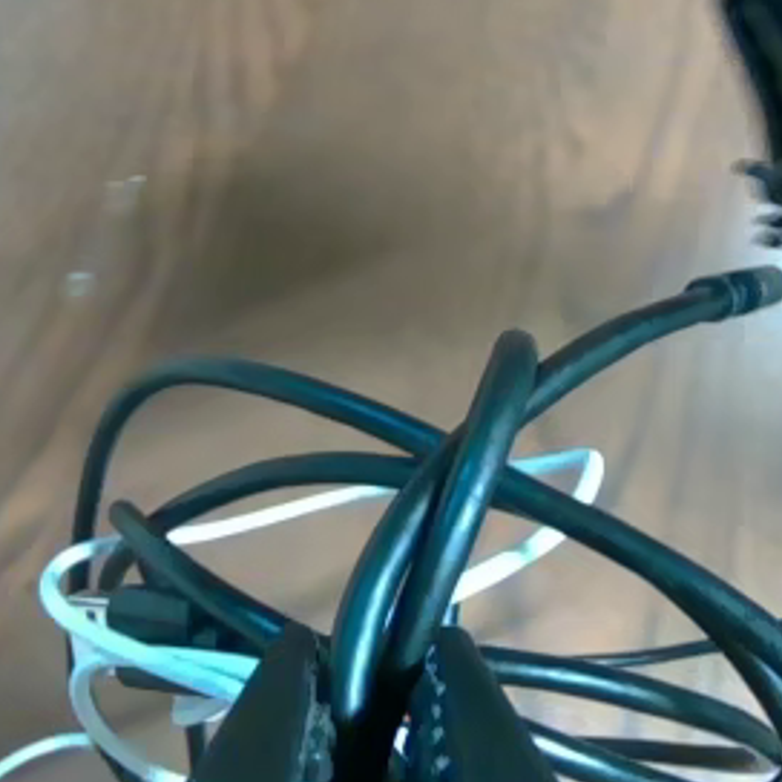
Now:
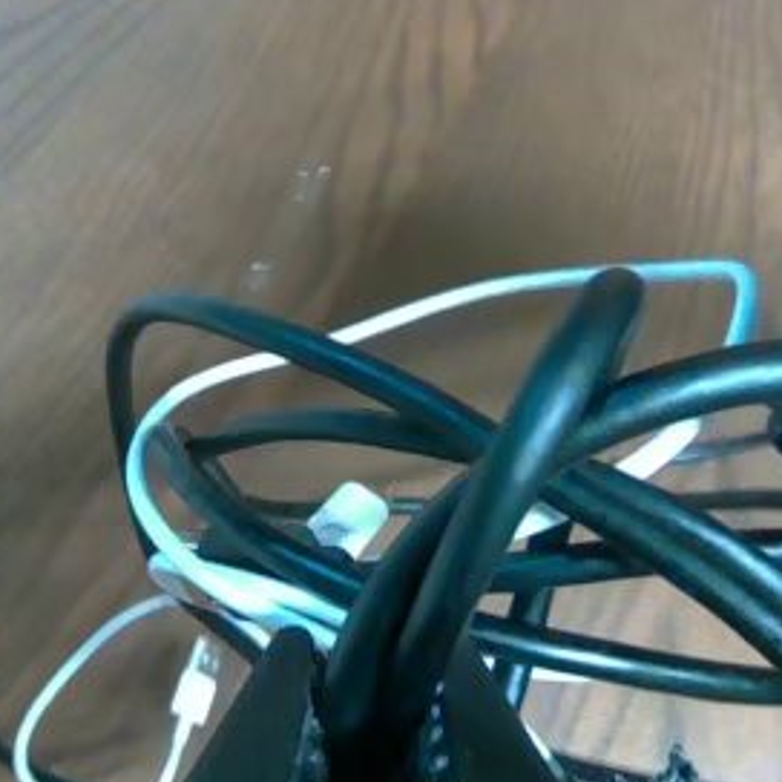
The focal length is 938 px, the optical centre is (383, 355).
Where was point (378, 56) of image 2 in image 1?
[179, 68]
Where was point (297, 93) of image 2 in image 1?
[101, 106]
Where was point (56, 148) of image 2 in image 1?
out of view
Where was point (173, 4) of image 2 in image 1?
out of view
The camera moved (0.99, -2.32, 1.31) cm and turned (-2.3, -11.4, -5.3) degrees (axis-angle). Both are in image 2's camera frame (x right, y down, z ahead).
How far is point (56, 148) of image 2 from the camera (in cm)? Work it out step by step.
Same point in image 1: out of view, so can't triangulate
Depth: about 48.8 cm
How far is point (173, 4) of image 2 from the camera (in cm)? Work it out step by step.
Same point in image 1: out of view, so can't triangulate
Depth: about 54.9 cm
